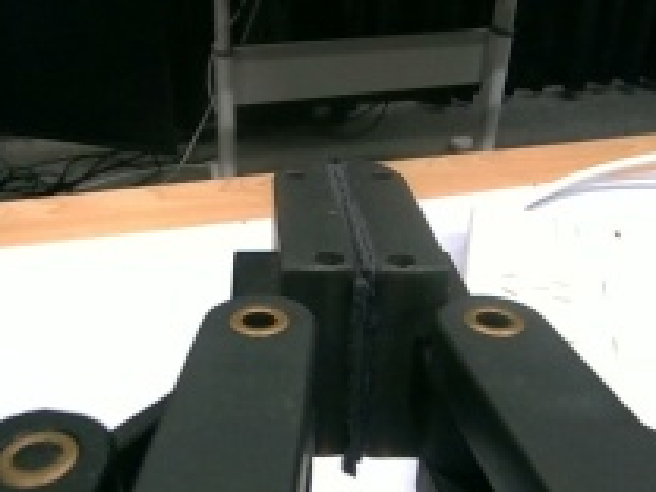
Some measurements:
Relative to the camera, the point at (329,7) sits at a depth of 204.3 cm.
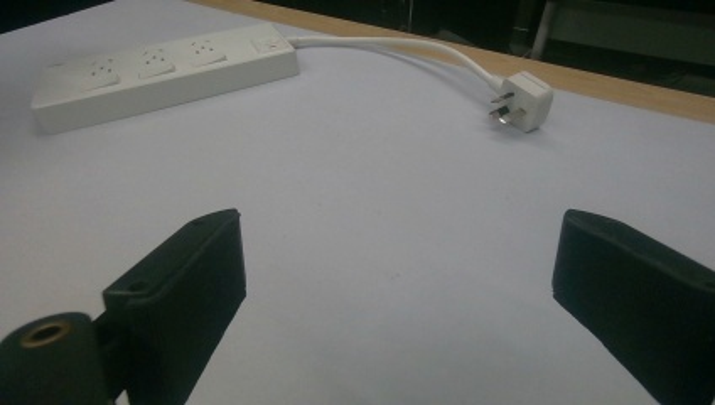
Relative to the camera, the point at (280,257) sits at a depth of 20.2 cm.
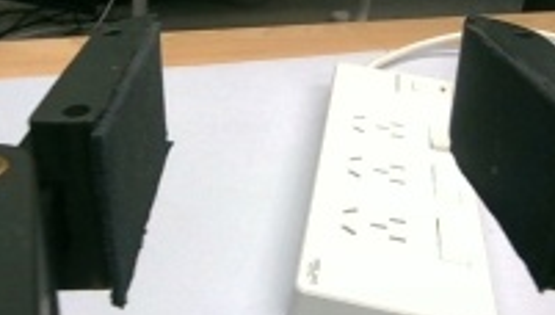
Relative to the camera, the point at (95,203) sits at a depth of 8.2 cm.
